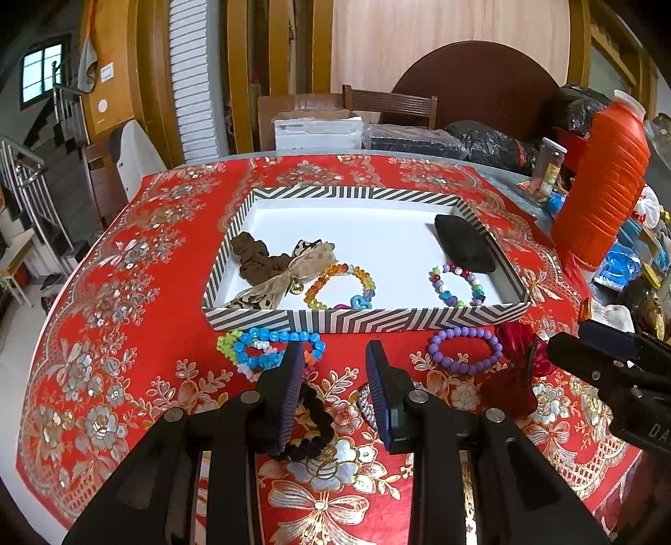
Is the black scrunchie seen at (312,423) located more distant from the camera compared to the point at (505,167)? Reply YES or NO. NO
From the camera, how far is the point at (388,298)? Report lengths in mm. 262 mm
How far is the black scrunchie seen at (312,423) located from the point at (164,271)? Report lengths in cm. 26.3 cm
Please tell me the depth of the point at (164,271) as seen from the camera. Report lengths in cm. 28.4 cm
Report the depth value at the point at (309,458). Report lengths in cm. 15.4 cm
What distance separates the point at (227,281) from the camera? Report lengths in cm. 26.2 cm
